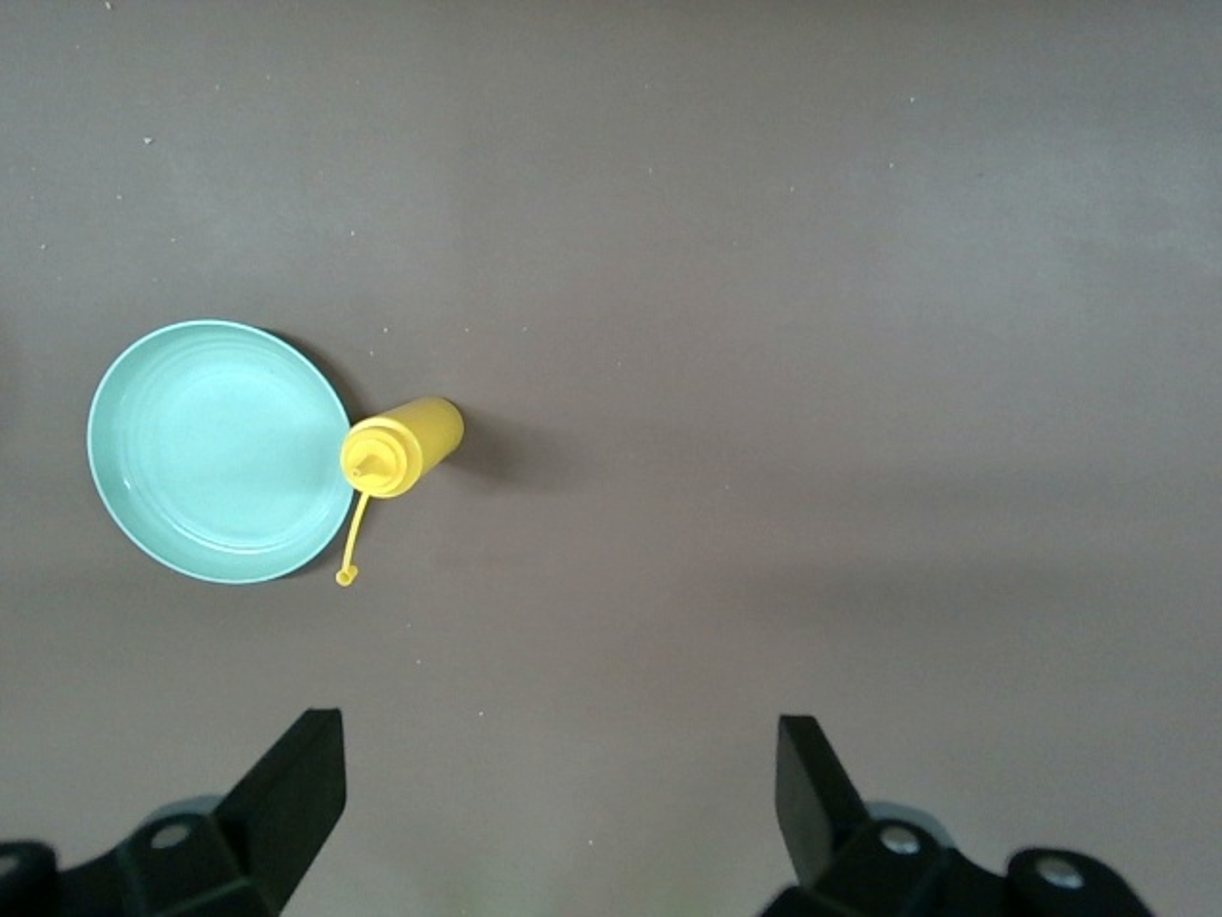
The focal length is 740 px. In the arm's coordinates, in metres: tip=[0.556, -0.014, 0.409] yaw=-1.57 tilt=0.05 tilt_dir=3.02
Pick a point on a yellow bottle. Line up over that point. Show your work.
Yellow bottle: at (392, 447)
Going straight down, the gripper lands at: (599, 451)
Error right in the image ~ -0.114 m
Error up in the image ~ 0.027 m
Image right, in the arm's axes = (cos(yaw), sin(yaw)) = (cos(-1.57), sin(-1.57)) = (0.001, -1.000)
Image up, in the arm's axes = (-sin(yaw), cos(yaw)) = (1.000, 0.001)
Move = error right * image right + error up * image up = -0.114 * (0.001, -1.000) + 0.027 * (1.000, 0.001) = (0.027, 0.114) m
Target = tip + move = (0.556, -0.014) + (0.027, 0.114) = (0.583, 0.100) m
Distance to move = sqrt(0.027**2 + 0.114**2) = 0.117 m
Lined up already (within 0.02 m)? 0.117 >= 0.02, so no
